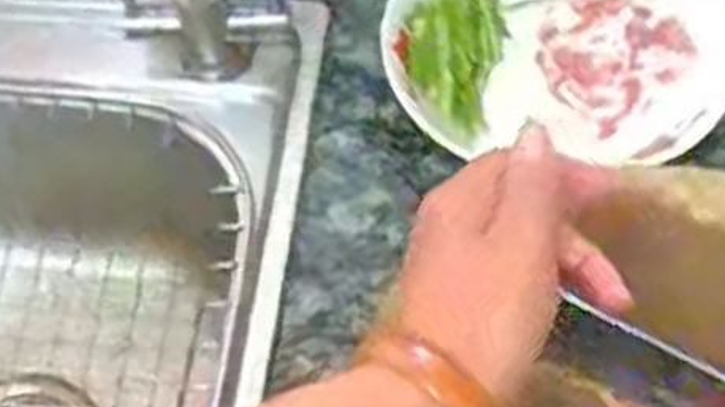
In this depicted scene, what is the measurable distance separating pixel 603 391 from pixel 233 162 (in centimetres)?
27.4

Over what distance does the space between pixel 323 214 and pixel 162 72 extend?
145 millimetres

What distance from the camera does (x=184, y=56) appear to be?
66.1 cm

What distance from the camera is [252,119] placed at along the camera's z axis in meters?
0.655

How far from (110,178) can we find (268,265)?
20.9cm

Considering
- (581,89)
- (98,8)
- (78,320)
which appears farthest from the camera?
(78,320)

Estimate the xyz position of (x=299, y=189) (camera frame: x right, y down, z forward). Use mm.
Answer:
(-34, -8, 612)

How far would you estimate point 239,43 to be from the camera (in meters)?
0.661

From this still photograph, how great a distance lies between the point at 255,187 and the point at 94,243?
0.181m

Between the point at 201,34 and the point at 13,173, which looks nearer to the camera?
the point at 201,34

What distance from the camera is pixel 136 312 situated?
772 millimetres

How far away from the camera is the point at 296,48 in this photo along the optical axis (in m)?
0.663

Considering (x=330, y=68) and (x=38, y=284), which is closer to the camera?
(x=330, y=68)

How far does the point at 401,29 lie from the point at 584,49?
101 mm

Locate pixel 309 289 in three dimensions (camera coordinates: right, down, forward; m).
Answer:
(-0.027, 0.044, 0.582)

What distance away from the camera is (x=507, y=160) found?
1.351ft

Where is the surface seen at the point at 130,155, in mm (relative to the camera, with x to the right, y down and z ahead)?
(-154, -32, 752)

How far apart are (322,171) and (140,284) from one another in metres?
0.216

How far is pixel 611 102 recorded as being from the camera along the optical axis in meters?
0.603

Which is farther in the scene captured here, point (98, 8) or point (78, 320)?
point (78, 320)

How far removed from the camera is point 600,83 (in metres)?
0.605

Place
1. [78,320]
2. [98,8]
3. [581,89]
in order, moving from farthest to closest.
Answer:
[78,320], [98,8], [581,89]

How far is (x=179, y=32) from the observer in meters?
0.651
